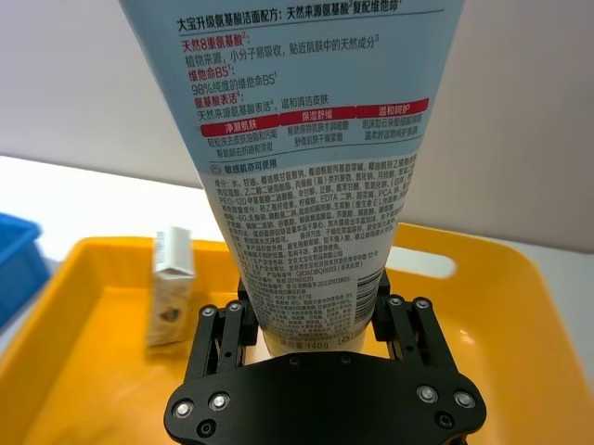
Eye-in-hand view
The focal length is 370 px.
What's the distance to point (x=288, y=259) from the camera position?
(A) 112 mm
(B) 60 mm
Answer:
A
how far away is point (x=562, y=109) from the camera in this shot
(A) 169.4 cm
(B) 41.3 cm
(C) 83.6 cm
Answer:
B
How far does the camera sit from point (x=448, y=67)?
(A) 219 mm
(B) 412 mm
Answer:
B
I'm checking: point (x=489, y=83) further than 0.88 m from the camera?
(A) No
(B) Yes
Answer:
A
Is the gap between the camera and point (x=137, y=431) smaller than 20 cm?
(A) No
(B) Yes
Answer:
A
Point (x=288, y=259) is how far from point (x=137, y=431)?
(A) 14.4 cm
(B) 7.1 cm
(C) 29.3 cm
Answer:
C
